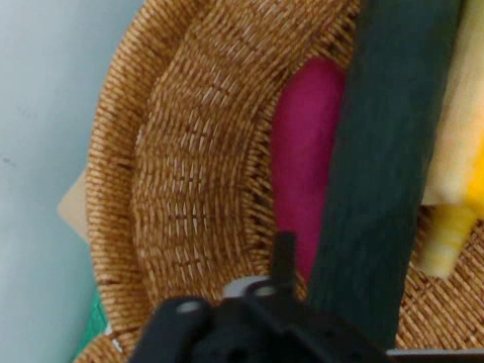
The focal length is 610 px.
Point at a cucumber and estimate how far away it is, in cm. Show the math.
Position in the image: (408, 18)
Endpoints: (338, 128), (433, 147)
Span in pixels = sqrt((433 - 338)^2 + (147 - 128)^2) = 97 px
Physical span ≈ 3.5 cm
Distance = focal length * physical span / span in pixels = 610 * 3.5 / 97 = 22.0 cm
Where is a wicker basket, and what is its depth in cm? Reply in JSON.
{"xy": [237, 13], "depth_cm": 27.5}
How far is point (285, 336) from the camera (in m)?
0.122
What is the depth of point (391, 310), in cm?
21.3
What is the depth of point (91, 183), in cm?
25.4
